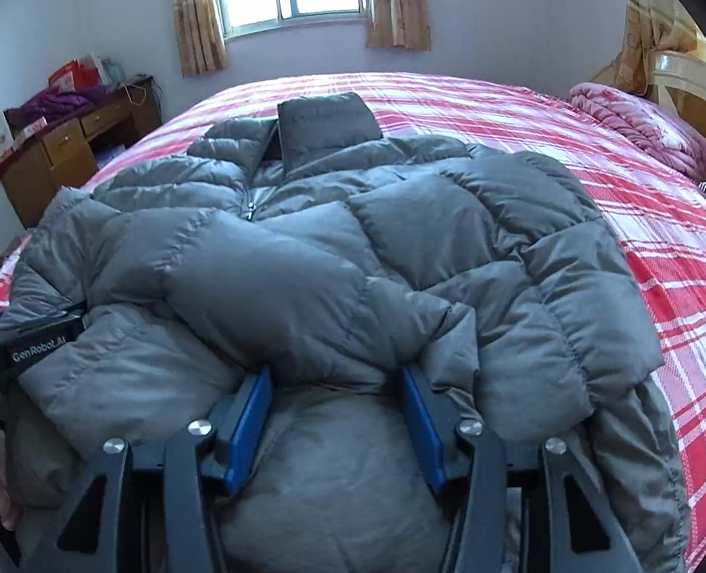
Question: Could you estimate how far the surface at x=558, y=202 is from the camera? A rough figure will do.
Answer: Roughly 15 cm

Question: Estimate the camera's range to the surface at x=577, y=186. A rough figure will do.
Answer: Roughly 16 cm

Question: Could you estimate how far the surface at x=392, y=145 is from the camera? A rough figure will do.
Answer: Roughly 24 cm

Question: Of the two, the surface at x=228, y=267 and the surface at x=277, y=161, which is closest to the camera?
Answer: The surface at x=228, y=267

Question: closest to cam between the surface at x=222, y=160 and the surface at x=454, y=201?
Answer: The surface at x=454, y=201

Question: What's the length of the vector from the surface at x=558, y=202 to the surface at x=577, y=186? A rough figure will do.
Answer: Roughly 4 cm

